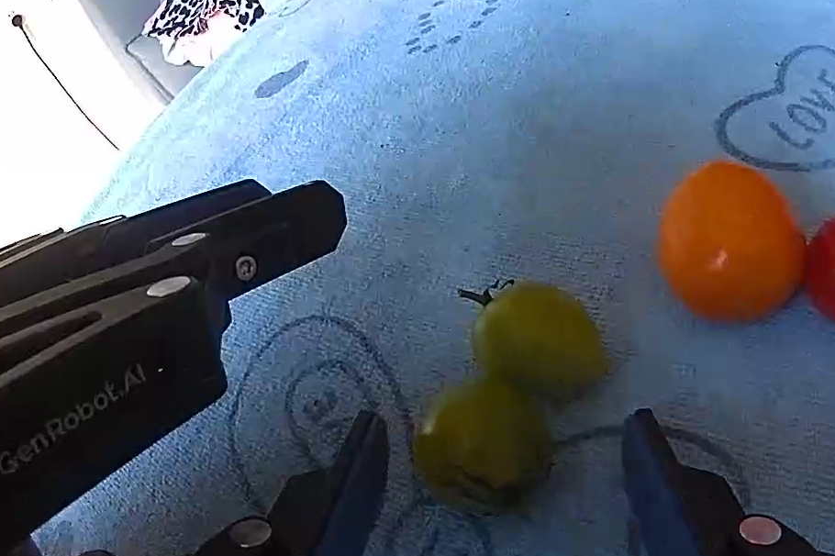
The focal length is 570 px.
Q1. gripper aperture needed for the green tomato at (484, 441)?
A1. It's about 3.0 cm across.

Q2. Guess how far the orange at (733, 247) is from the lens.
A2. Roughly 11.9 cm.

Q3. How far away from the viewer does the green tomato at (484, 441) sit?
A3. About 11.2 cm from the camera.

